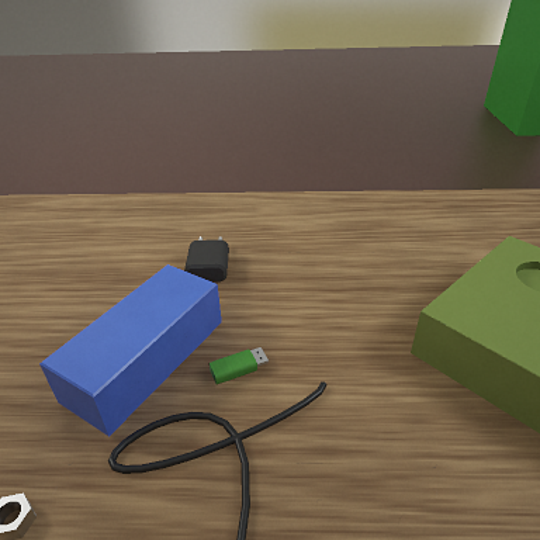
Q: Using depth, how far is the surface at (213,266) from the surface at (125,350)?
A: 5.0 inches
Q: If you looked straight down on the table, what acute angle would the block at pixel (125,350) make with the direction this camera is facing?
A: 32 degrees
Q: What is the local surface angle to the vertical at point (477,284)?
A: 90 degrees
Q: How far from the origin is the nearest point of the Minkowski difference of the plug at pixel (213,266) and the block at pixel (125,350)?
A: 1.0 inches
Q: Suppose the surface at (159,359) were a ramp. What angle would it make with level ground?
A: 90 degrees
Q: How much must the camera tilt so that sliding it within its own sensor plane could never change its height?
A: 52 degrees
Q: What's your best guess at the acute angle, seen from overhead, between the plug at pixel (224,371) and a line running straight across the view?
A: 24 degrees
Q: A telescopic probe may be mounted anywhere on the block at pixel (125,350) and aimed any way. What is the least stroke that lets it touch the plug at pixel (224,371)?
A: 0.8 inches
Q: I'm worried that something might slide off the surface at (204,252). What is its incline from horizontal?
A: 0 degrees
